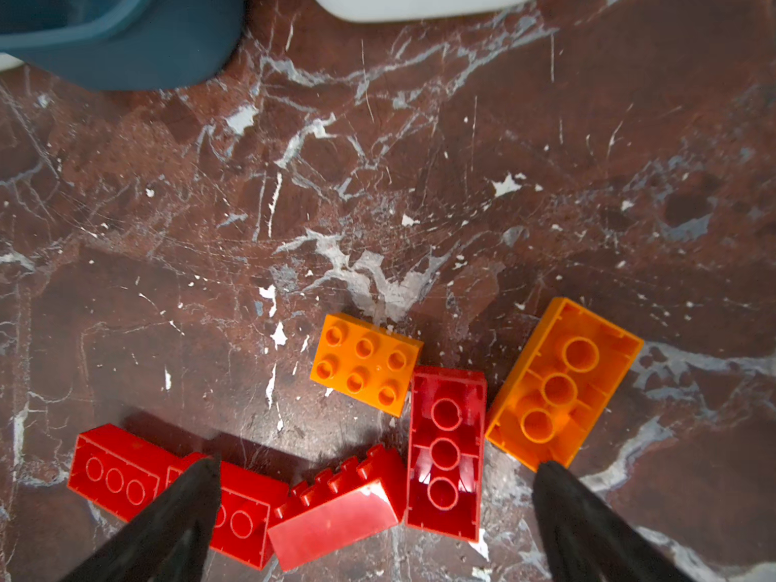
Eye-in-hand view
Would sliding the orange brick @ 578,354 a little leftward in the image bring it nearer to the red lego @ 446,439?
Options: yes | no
yes
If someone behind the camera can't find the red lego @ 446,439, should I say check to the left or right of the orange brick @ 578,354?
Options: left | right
left
